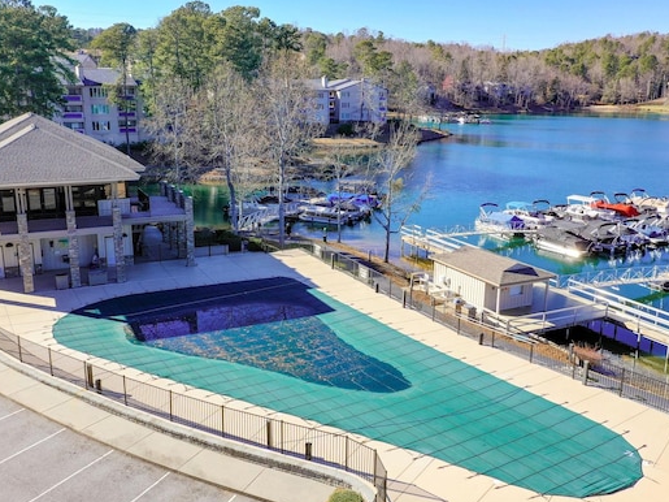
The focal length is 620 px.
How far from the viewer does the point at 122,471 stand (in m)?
16.0

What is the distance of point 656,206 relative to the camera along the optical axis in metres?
62.9

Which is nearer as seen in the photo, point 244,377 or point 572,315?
point 244,377

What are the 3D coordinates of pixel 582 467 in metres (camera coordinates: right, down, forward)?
(6.63, 5.78, 16.77)

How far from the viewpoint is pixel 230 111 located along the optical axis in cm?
5130

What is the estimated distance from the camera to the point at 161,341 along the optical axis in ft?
82.2

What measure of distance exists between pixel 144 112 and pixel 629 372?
68.1 metres

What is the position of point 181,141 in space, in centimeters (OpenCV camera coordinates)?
(-1437, -1028, 5807)

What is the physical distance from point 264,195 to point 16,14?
27593 millimetres

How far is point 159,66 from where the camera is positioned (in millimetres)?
72569

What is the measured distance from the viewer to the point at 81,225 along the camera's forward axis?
1222 inches

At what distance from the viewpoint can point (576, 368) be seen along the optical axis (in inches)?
896

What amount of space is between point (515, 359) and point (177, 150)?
3893 centimetres

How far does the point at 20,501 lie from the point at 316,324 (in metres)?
14.4

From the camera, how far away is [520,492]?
611 inches

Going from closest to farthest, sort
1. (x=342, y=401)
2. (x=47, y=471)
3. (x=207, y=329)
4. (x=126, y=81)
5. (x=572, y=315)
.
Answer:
(x=47, y=471) → (x=342, y=401) → (x=207, y=329) → (x=572, y=315) → (x=126, y=81)

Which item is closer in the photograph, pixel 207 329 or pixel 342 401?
pixel 342 401

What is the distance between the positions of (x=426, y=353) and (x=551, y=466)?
8.09 m

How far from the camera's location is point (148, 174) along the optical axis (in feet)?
228

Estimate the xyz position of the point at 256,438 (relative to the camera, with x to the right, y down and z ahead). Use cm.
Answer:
(-221, 531, 1756)

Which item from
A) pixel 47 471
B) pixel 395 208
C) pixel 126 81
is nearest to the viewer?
pixel 47 471

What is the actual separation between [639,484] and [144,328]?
62.9 feet
